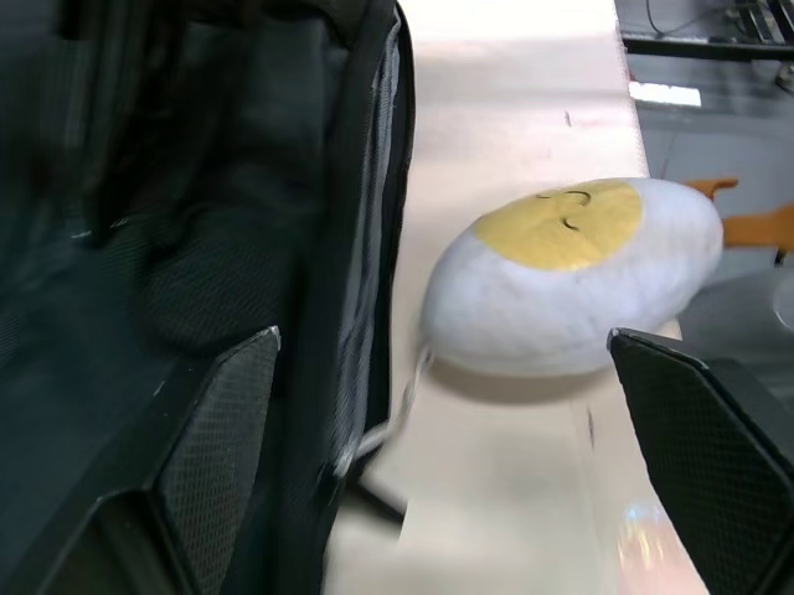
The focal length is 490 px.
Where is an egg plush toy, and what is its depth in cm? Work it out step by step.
Position in the image: (572, 263)
Edges: (432, 277), (706, 277)
Apparent span = 706 - 432 = 274 px
True span ~ 8.3 cm
Distance = focal length * true span / apparent span = 490 * 8.3 / 274 = 14.8 cm
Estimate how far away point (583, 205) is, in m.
0.15
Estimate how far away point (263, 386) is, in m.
0.09
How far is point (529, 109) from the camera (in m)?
0.24
